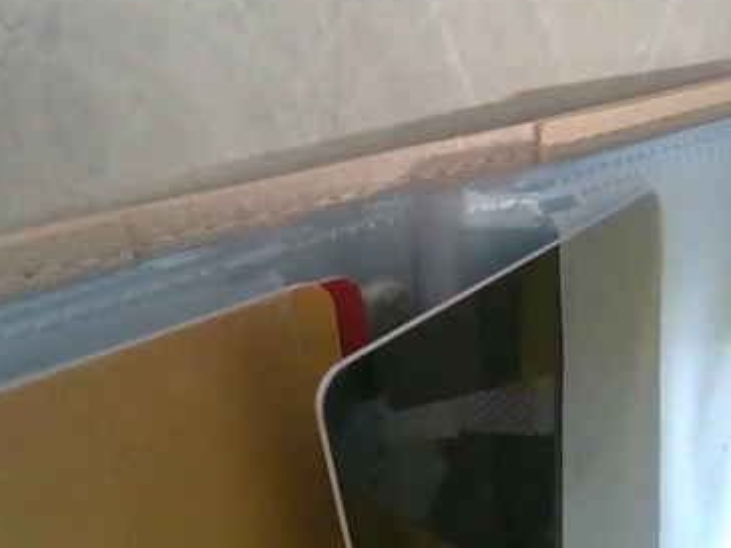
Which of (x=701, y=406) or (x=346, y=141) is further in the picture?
(x=701, y=406)

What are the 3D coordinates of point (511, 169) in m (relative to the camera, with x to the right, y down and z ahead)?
(0.017, -0.012, 0.090)

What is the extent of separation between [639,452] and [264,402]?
0.192 ft

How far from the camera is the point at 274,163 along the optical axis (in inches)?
3.00

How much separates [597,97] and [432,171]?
2.5 centimetres

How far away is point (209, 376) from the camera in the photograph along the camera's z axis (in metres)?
0.070

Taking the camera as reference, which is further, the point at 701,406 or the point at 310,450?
the point at 701,406

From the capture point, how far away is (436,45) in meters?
0.082

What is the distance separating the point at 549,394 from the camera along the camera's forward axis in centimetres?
8.7

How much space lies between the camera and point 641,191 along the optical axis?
0.311 feet

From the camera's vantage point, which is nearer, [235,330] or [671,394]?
[235,330]

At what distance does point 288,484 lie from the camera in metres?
0.076

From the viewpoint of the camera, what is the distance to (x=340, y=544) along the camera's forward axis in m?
0.081

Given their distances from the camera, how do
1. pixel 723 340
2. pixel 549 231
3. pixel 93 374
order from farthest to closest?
1. pixel 723 340
2. pixel 549 231
3. pixel 93 374

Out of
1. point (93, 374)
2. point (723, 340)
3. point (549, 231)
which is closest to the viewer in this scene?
point (93, 374)

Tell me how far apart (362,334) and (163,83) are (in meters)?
0.029

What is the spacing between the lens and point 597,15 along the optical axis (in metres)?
0.091

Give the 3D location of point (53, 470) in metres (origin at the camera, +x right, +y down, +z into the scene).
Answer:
(-0.025, 0.016, 0.065)

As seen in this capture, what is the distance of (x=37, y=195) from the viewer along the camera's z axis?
0.220 ft

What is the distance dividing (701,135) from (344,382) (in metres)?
0.063

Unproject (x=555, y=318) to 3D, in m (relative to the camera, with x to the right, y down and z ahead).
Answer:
(0.021, 0.005, 0.086)

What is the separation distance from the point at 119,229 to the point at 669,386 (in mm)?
76
